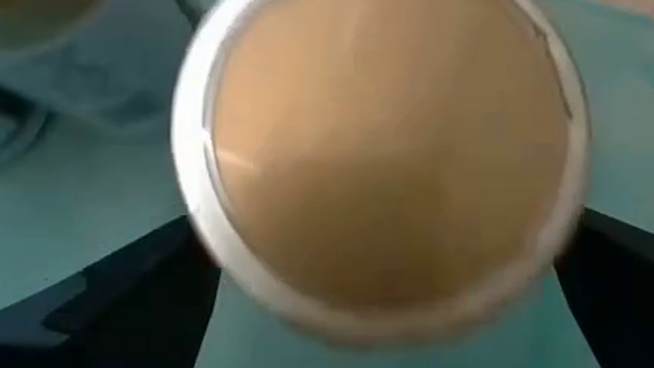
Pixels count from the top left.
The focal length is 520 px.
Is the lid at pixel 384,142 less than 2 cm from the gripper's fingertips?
no
